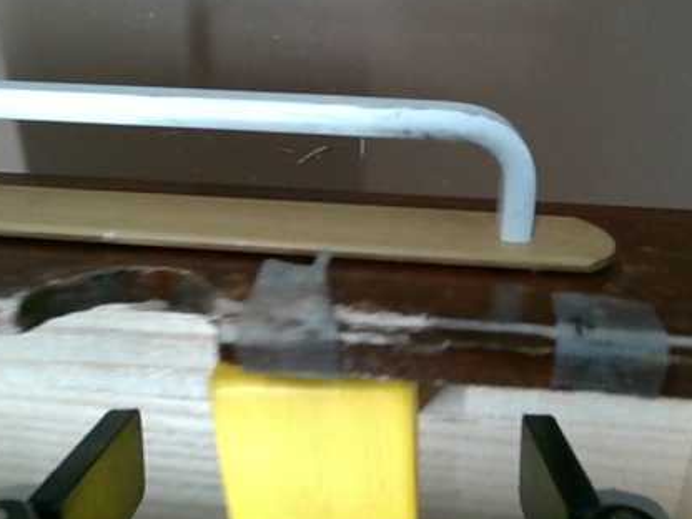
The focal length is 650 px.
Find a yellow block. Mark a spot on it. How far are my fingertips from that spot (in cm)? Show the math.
Where the fingertips would meet: pixel (337, 429), depth: about 16.4 cm
Yellow block: pixel (318, 451), depth: about 15.0 cm
Ahead = object depth - fingertip depth = 15.0 - 16.4 = -1.4 cm
Right of the fingertips: about -0.4 cm
Down from the fingertips: about 0.0 cm
Total distance = sqrt(ahead^2 + right^2 + down^2) = sqrt((-1.4)^2 + (-0.4)^2 + 0.0^2) = 1.5 cm
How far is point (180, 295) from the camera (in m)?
0.138
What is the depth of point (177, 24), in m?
0.294
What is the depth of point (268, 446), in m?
0.151
